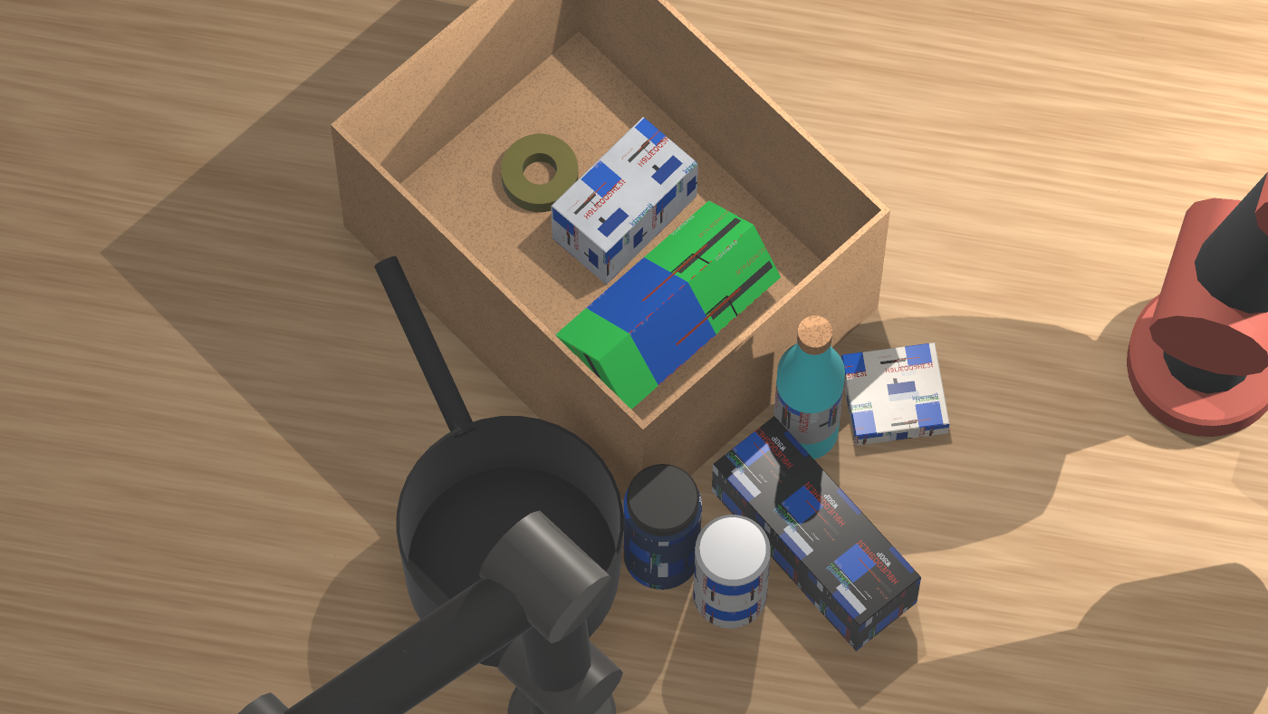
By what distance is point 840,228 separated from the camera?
4.306 m

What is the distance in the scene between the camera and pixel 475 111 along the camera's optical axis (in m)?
4.447

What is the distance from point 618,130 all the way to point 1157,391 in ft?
1.843

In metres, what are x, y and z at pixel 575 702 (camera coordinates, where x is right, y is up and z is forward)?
(-0.050, -0.294, 4.055)

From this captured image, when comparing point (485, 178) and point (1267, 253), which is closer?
point (1267, 253)

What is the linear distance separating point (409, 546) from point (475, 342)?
0.652 ft

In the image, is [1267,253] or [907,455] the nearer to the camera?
[1267,253]

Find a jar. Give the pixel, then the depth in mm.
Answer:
(661, 526), 4150 mm

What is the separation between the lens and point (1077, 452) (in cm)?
433.8

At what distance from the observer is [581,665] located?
402.1 cm

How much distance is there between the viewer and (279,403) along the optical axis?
4.354 metres

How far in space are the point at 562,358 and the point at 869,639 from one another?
38.7 centimetres

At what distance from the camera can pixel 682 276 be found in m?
4.303

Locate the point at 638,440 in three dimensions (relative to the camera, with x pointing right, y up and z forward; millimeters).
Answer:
(4, -73, 4145)

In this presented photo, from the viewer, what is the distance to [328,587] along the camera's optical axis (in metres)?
4.286

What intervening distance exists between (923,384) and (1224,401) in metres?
0.272

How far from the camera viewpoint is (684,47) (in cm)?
429.8
